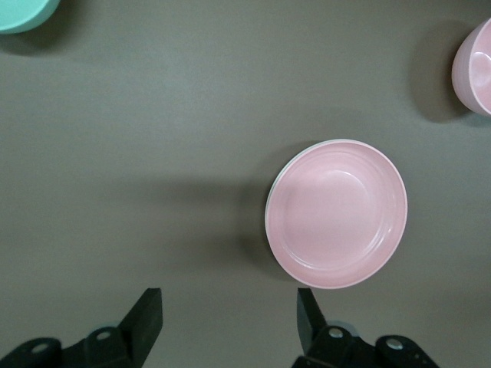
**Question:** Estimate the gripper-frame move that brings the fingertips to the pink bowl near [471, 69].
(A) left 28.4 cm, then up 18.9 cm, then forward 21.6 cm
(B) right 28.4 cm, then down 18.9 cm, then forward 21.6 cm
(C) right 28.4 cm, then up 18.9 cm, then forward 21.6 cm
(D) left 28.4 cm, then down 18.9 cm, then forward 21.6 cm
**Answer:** (C) right 28.4 cm, then up 18.9 cm, then forward 21.6 cm

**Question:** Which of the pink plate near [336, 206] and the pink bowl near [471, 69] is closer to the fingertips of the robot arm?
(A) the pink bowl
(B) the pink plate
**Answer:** (B) the pink plate

